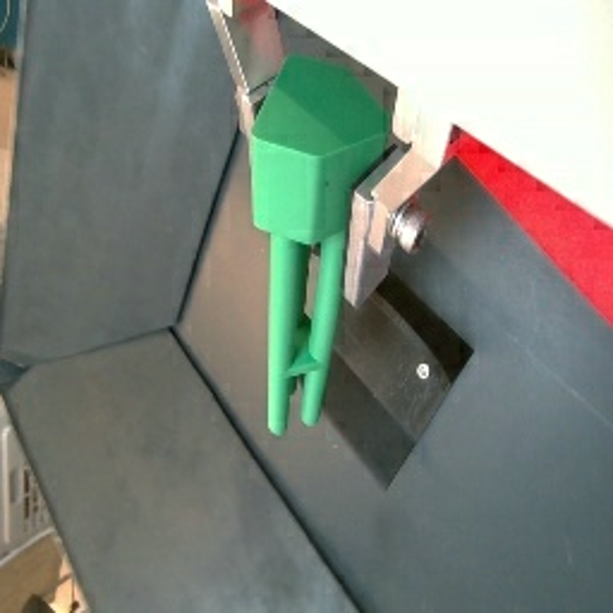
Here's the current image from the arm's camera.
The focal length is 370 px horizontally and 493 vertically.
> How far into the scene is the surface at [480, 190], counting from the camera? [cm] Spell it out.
twenty-eight centimetres
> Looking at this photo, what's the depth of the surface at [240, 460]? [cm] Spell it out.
forty-three centimetres
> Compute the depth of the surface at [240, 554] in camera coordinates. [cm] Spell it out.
thirty-nine centimetres
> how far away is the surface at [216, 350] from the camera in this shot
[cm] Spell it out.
forty-six centimetres
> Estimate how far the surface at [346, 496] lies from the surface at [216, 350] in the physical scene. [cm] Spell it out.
twenty centimetres
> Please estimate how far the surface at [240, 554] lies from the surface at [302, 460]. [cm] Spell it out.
ten centimetres
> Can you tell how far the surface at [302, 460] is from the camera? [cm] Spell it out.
forty centimetres
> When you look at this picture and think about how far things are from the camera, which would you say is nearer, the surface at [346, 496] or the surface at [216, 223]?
the surface at [346, 496]
